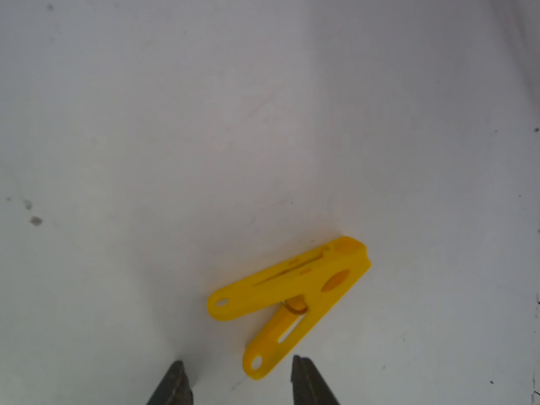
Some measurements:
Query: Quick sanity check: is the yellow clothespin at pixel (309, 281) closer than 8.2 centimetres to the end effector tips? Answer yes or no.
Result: yes
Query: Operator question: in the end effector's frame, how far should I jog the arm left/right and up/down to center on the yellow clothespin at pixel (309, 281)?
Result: right 2.8 centimetres; up 2.1 centimetres
